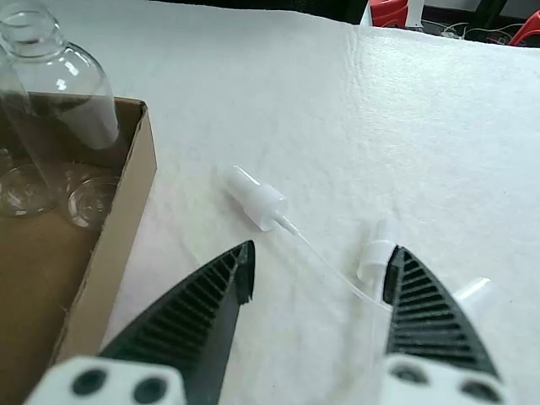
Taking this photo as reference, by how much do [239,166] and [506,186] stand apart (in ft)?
0.600

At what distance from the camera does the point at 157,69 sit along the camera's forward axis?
0.994 feet

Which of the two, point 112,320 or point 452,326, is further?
point 112,320

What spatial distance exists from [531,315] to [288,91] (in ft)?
0.709

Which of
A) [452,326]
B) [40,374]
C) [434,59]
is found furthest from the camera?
[434,59]

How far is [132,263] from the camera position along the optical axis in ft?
0.668

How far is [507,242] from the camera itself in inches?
9.25

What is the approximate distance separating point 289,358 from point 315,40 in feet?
0.906

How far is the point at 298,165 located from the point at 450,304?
170 millimetres

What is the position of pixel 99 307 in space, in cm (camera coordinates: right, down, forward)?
(-7.2, 4.8, 16.8)

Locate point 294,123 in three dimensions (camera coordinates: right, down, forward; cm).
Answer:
(2.2, -5.5, 28.1)

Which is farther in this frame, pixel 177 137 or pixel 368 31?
pixel 368 31

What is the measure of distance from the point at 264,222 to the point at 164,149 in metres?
0.088

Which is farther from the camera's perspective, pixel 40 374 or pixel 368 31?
pixel 368 31

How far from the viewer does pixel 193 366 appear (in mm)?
82

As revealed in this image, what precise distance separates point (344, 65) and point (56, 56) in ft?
0.808

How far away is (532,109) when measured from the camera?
0.318 metres

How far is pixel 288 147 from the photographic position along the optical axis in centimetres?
26.6

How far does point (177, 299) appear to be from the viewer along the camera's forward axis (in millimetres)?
101

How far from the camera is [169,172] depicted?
9.55 inches

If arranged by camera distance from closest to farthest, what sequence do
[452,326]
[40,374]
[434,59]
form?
[452,326]
[40,374]
[434,59]

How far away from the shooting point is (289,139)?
27.0 centimetres

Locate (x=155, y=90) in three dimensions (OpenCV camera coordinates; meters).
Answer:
(-0.082, -0.081, 0.288)
